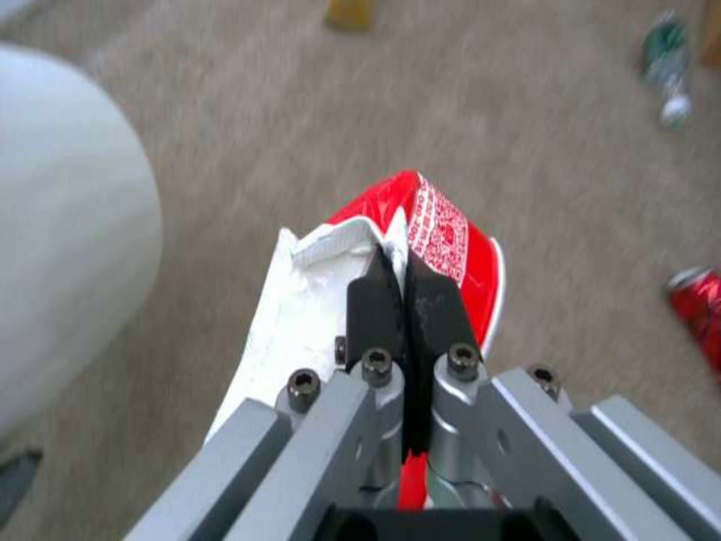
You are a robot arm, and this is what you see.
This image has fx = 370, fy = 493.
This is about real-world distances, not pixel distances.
(1) What's the spatial distance between the spot at (661, 207) and the spot at (176, 61)? Reply in plain English.
Solution: The distance is about 849 mm.
(2) Which is the far one, the spot at (602, 57) or the spot at (363, 300)? Reply in plain English.
Solution: The farther one is the spot at (602, 57).
(3) How far apart are the spot at (529, 22) and the spot at (194, 64) in real space, point to point? Reply in plain English.
Solution: Roughly 674 mm in a straight line.
(4) Calculate the distance from the spot at (601, 144) to the spot at (602, 57). Reply in plain English.
Solution: Looks like 193 mm.
(5) how about the spot at (529, 22), is it farther than 1000 mm from the camera
(Y/N)
Solution: N
(6) 900 mm — is the spot at (176, 61) closer than that to the camera? (Y/N)
Solution: Y
(7) how far away is the spot at (194, 64) from the camera in this shot
Reply in plain English.
Solution: Depth: 657 mm.
(8) Say the depth of the spot at (601, 144). Reply in plain English.
Solution: Depth: 633 mm.
